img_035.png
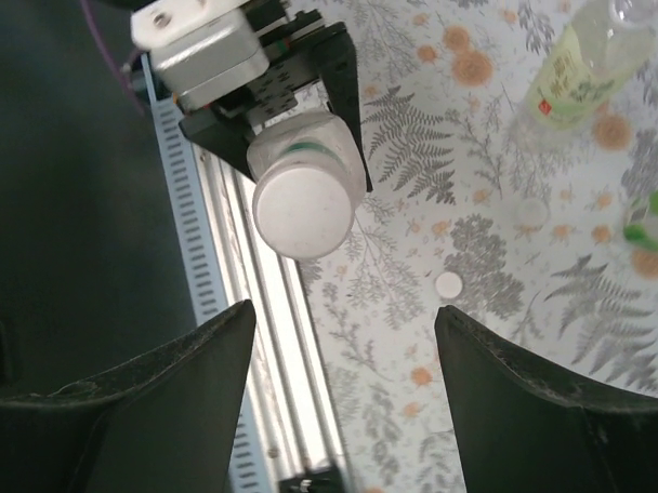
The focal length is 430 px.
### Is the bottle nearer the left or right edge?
right

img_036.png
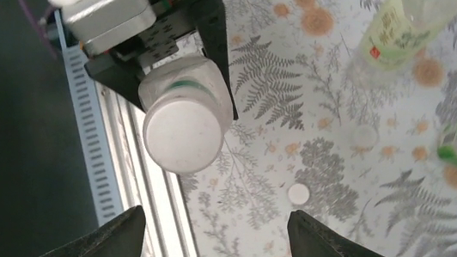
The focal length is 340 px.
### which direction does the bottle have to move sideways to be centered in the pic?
left

